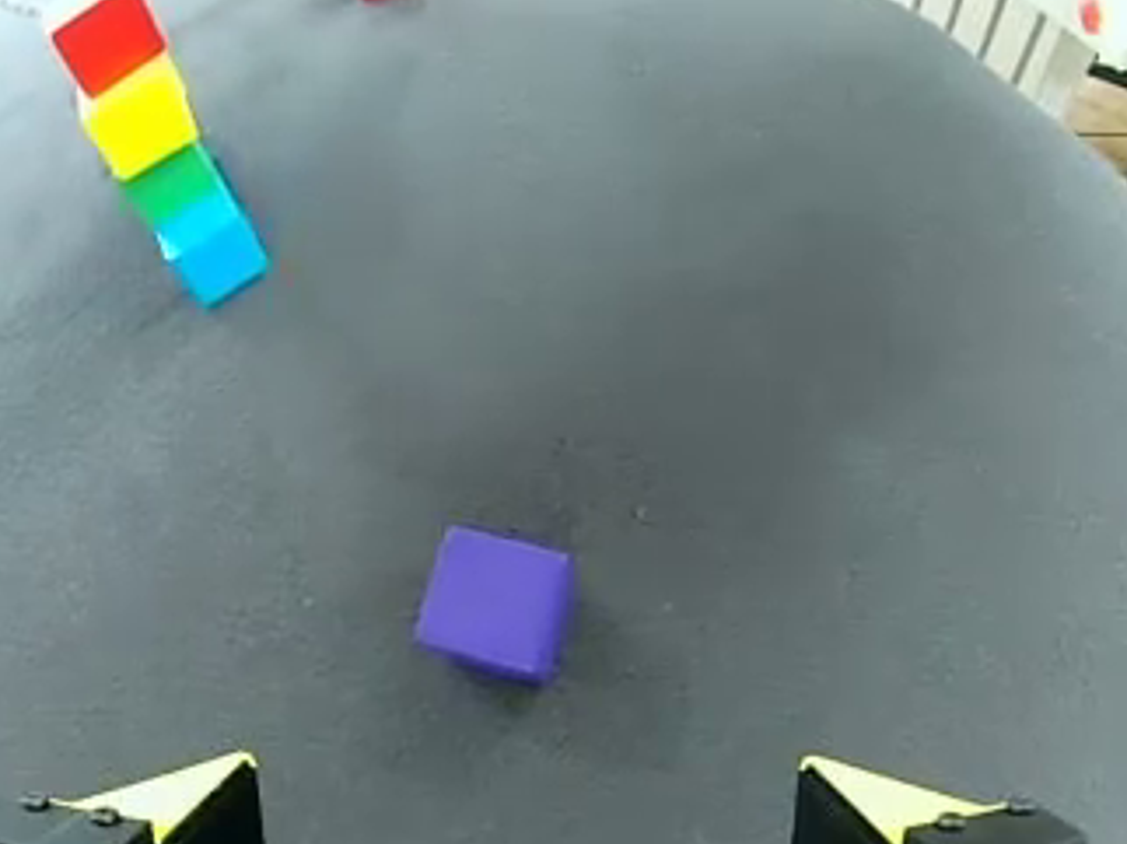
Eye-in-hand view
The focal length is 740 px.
Prompt: The purple cube at (498, 600) — how wide is it in reality (meters)?
Response: 0.034 metres.

Prompt: how far away is the purple cube at (498, 600) from the camera in this shot
In meters, please.
Response: 0.173 metres.

